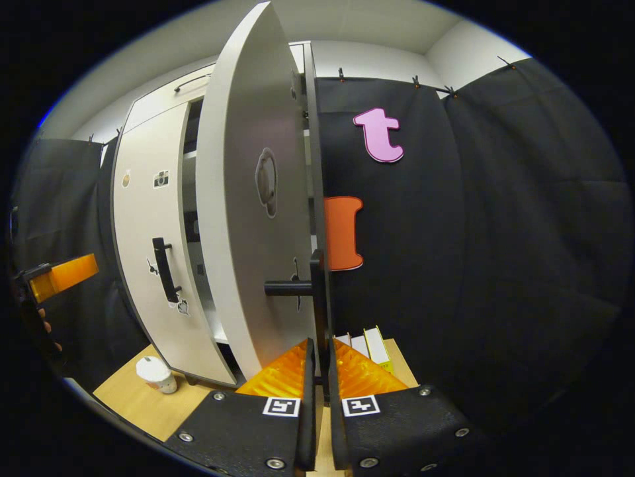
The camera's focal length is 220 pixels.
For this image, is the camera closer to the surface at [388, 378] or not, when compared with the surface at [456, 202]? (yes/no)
yes
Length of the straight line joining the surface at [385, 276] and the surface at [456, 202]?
around 31.2 cm
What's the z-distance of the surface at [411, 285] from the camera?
around 51.0 cm
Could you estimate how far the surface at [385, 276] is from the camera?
around 50.9 cm
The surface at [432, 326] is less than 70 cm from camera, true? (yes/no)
yes
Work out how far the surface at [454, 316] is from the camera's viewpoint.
around 51.0 cm
